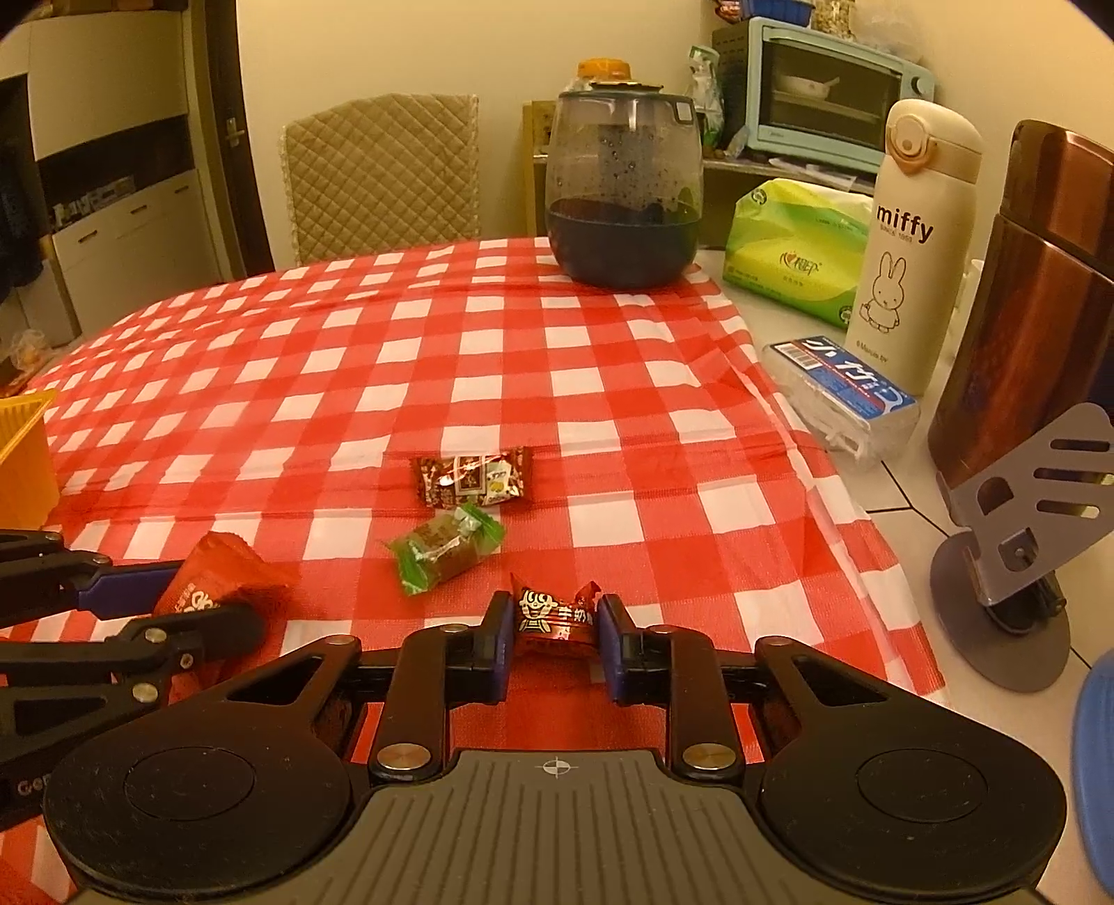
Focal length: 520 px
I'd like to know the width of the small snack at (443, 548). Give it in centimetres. 2.3 centimetres
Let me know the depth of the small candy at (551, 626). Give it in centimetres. 13.1 centimetres
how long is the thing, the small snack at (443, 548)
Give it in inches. 1.6 inches
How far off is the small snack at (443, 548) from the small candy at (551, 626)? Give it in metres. 0.065 metres
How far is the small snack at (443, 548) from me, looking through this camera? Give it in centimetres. 18.1 centimetres
